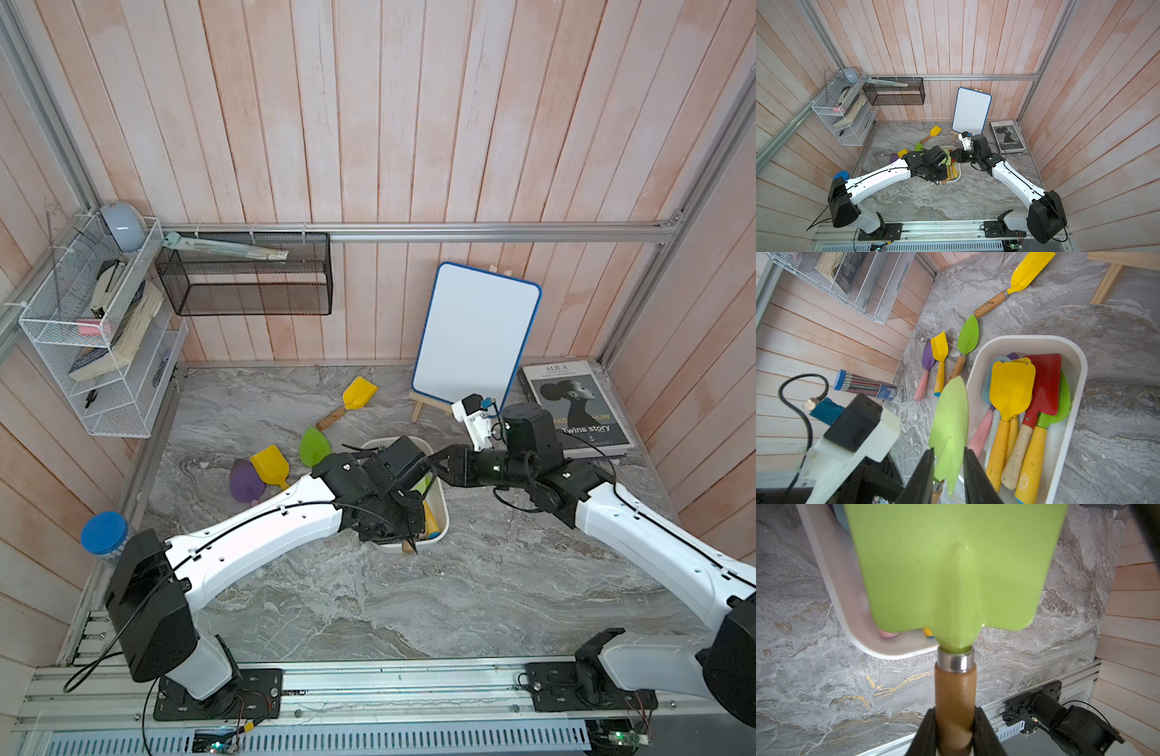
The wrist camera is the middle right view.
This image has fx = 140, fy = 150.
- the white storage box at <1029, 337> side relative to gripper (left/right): right
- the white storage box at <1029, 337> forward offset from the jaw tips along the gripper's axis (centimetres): 16.5
